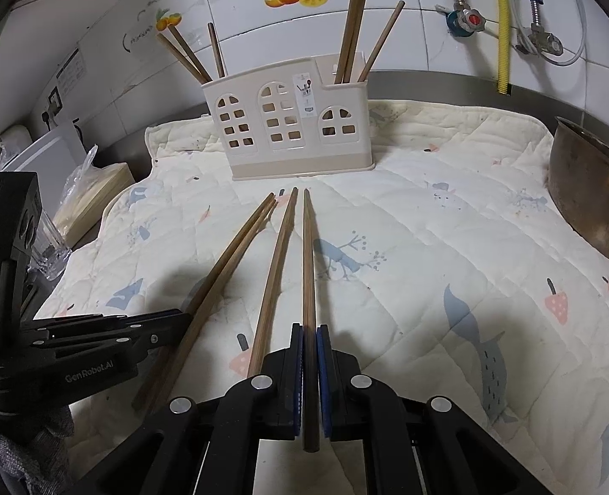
The depth at the surface at (156, 263) is 0.238 meters.
Of the pair the surface at (409, 313) and the surface at (411, 84), the one farther out is the surface at (411, 84).
Taking depth into account, the surface at (267, 432) and the surface at (409, 313) are 0.112 meters apart.
Looking through the camera, the surface at (359, 123) is about 0.261 meters away.
From the lens, the surface at (420, 416) is about 0.063 meters away.
From the viewpoint of this photo, the surface at (414, 338) is 0.131 meters away.
